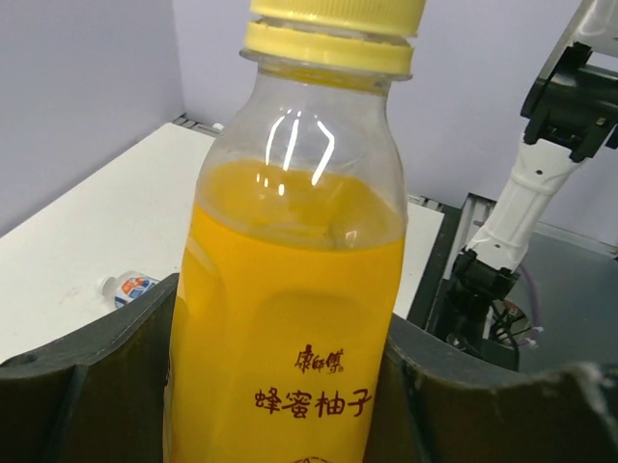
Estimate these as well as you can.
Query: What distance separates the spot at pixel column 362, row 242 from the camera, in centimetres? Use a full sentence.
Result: The camera is separated from the spot at pixel column 362, row 242 by 8.1cm.
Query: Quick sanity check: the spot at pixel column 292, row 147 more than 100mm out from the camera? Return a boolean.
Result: False
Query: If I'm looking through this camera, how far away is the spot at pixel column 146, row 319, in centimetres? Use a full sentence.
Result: The distance from the camera to the spot at pixel column 146, row 319 is 9.2cm.
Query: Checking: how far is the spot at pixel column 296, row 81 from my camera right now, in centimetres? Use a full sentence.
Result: From where the picture was taken, the spot at pixel column 296, row 81 is about 8.2cm away.
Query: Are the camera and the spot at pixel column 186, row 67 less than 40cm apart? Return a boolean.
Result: False
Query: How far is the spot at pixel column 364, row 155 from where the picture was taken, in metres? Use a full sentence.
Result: In camera coordinates, the spot at pixel column 364, row 155 has a depth of 0.083m.
